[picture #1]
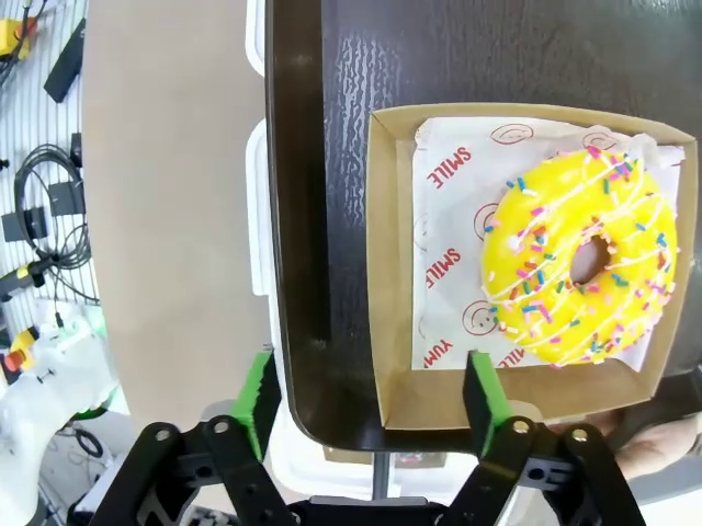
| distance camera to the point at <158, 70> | 364 millimeters |
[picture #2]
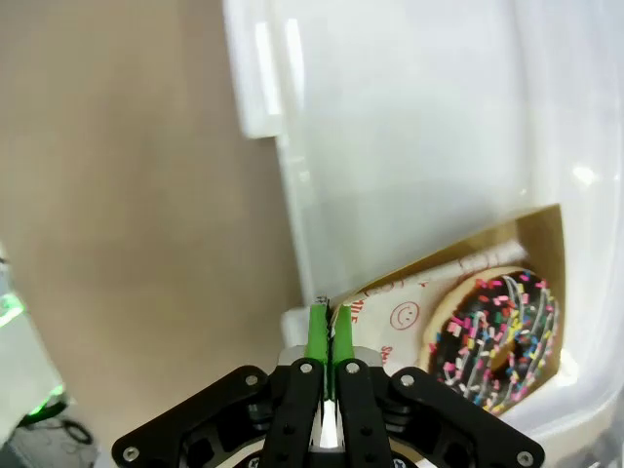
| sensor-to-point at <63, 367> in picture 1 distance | 539 millimeters |
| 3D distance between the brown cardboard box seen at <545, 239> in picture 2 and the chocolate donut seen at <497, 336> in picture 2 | 64 millimeters |
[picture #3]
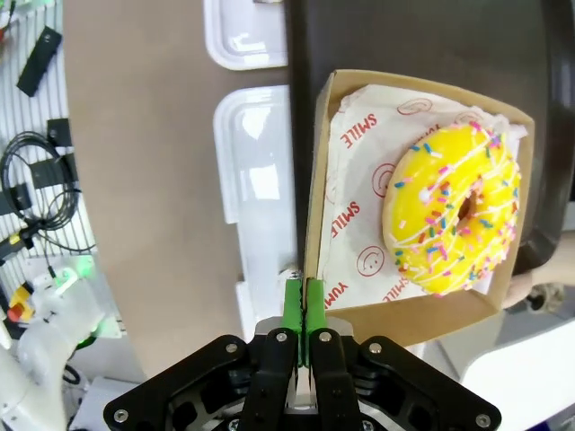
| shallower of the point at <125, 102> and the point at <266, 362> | the point at <266, 362> |
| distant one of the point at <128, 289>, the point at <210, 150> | the point at <128, 289> |
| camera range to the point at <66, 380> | 1808 millimeters |
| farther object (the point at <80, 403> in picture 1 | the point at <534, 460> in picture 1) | the point at <80, 403> in picture 1 |
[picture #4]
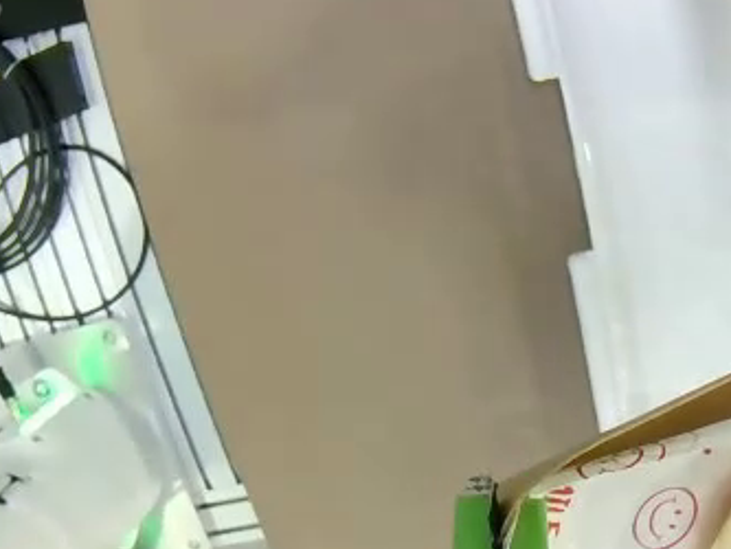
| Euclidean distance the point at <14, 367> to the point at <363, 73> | 430 millimeters |
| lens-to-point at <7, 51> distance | 588 millimeters |
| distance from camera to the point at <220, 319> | 494 millimeters |
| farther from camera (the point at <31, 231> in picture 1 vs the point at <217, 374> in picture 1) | the point at <31, 231> in picture 1 |
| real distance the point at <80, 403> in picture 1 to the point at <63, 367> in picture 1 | 74 millimeters |
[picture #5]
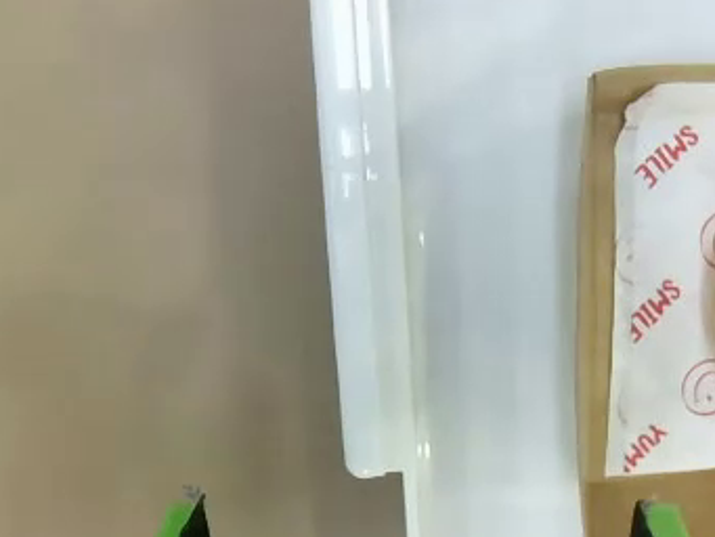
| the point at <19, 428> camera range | 230 millimeters |
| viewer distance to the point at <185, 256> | 216 millimeters |
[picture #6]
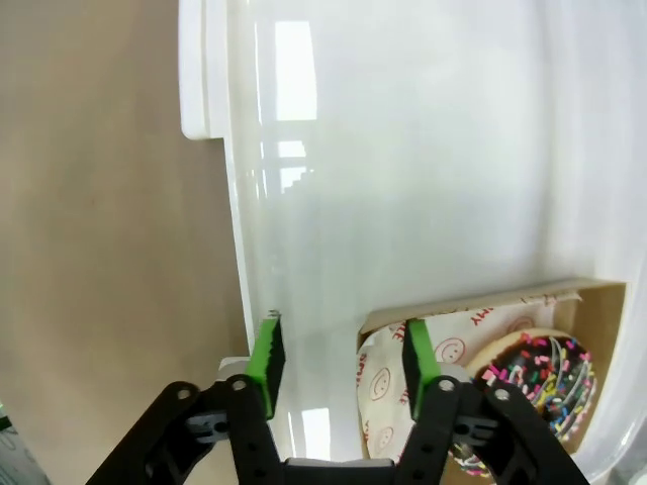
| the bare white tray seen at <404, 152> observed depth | 152 millimeters |
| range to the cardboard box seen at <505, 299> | 162 millimeters |
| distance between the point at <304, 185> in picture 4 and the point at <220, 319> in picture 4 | 100 millimeters |
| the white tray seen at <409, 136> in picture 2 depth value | 184 millimeters |
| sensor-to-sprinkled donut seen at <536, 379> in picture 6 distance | 153 millimeters |
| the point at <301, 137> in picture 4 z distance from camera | 460 millimeters |
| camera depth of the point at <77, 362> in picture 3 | 1748 millimeters |
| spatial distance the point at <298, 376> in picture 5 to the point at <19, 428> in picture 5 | 96 millimeters |
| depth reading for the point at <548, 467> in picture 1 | 85 millimeters |
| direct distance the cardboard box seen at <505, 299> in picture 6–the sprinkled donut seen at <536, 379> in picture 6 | 44 millimeters |
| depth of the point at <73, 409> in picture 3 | 1928 millimeters |
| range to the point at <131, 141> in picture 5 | 209 millimeters |
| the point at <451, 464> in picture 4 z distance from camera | 503 millimeters |
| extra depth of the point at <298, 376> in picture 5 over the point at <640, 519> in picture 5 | 96 millimeters |
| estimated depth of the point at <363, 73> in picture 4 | 445 millimeters |
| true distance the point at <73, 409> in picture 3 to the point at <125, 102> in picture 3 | 2728 millimeters |
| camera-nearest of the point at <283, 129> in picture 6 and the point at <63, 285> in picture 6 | the point at <283, 129> in picture 6 |
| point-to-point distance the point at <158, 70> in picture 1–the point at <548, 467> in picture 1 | 470 millimeters |
